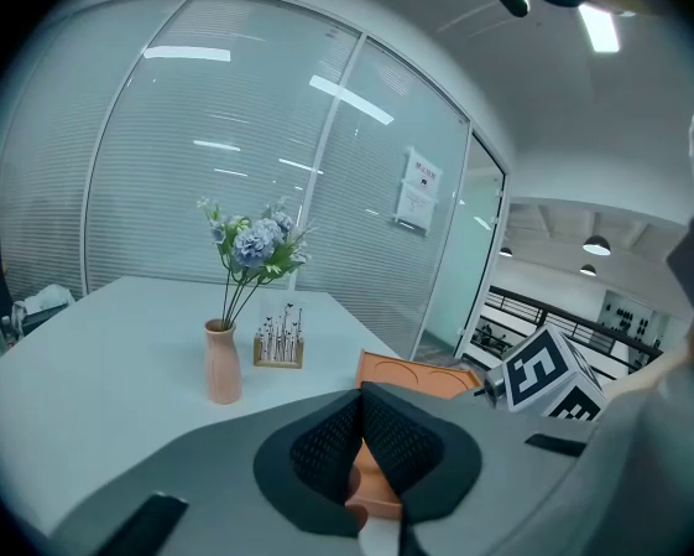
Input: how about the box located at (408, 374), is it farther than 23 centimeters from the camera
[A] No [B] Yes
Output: B
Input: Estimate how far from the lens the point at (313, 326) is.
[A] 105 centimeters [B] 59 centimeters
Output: B
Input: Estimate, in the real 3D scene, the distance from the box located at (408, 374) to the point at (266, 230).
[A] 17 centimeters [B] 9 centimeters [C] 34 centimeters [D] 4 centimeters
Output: C
